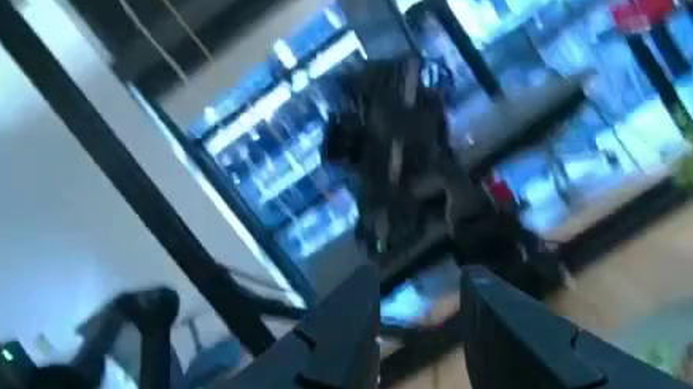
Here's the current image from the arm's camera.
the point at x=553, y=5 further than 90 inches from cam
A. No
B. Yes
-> B. Yes
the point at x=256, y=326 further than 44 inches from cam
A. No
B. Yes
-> A. No
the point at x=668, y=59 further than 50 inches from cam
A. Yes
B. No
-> A. Yes
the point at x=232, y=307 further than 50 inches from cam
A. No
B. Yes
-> A. No
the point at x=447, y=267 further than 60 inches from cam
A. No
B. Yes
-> A. No
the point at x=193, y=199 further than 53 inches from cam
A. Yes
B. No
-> A. Yes
